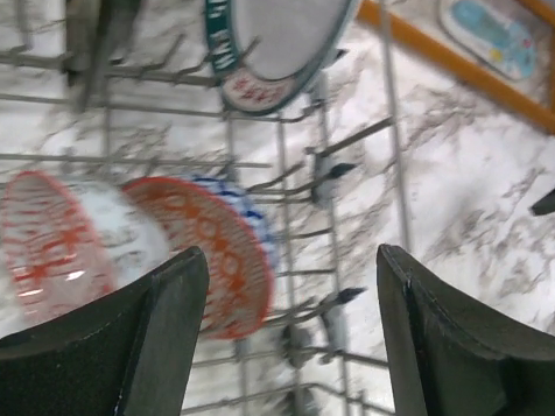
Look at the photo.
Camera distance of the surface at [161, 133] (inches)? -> 14.7 in
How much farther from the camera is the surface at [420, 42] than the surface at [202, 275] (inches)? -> 13.7 in
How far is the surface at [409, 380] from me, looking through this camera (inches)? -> 3.8 in
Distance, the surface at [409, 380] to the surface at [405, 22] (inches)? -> 17.9 in
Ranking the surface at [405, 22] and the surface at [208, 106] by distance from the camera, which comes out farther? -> The surface at [405, 22]
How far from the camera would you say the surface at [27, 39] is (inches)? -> 13.4 in
